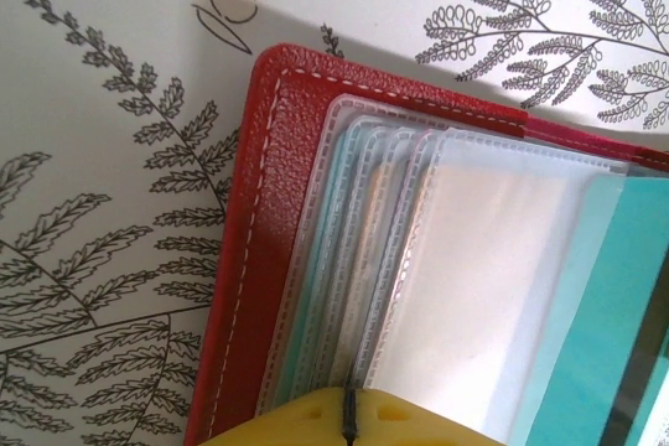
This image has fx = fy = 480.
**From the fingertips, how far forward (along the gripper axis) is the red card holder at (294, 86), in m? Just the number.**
0.011

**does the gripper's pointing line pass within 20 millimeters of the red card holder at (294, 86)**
no

